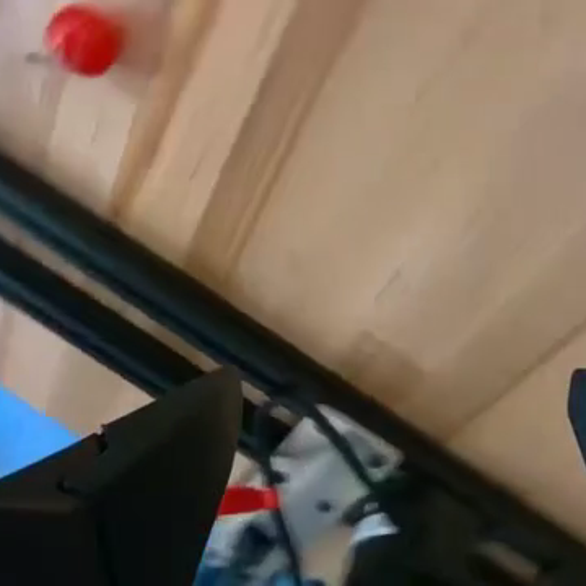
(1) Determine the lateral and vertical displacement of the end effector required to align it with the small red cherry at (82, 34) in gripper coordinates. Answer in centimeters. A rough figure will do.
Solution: 12 centimeters to the left, 8 centimeters up.
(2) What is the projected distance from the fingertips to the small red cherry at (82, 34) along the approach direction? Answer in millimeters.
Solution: 129 millimeters.
